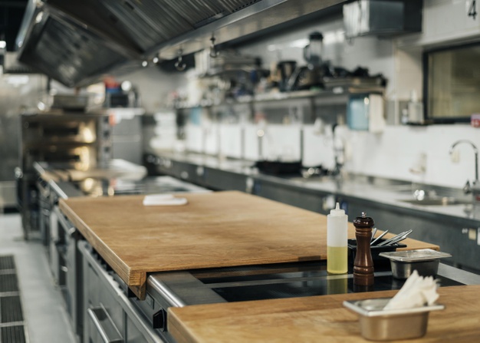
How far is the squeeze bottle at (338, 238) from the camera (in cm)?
205.1
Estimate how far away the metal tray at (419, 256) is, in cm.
199.5
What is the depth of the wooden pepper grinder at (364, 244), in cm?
193.6
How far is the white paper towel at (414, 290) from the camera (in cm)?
137.3
